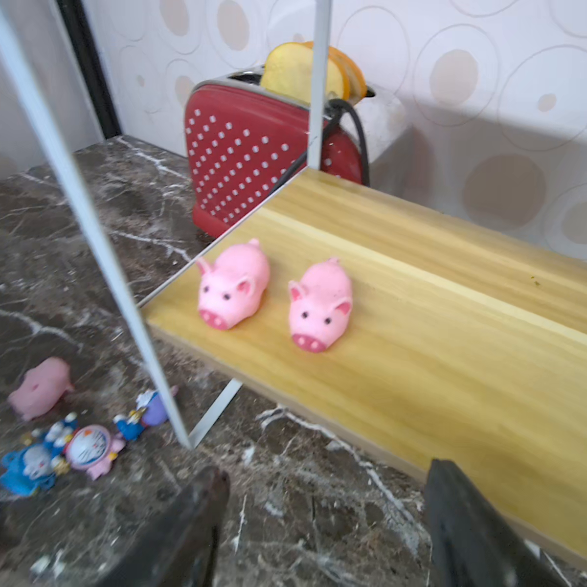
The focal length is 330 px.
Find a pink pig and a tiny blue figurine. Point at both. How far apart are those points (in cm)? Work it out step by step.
Pink pig: at (321, 296), depth ~ 16.2 cm
Tiny blue figurine: at (34, 465), depth ~ 24.2 cm
Difference across the image ~ 24.4 cm
Depth difference = 24.2 - 16.2 = 8.0 cm
Total distance = sqrt(difference across the image**2 + depth difference**2) = sqrt(24.4**2 + 8.0**2) = 25.7 cm
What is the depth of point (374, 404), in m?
0.155
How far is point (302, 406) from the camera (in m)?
0.153
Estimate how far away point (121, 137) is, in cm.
66.8
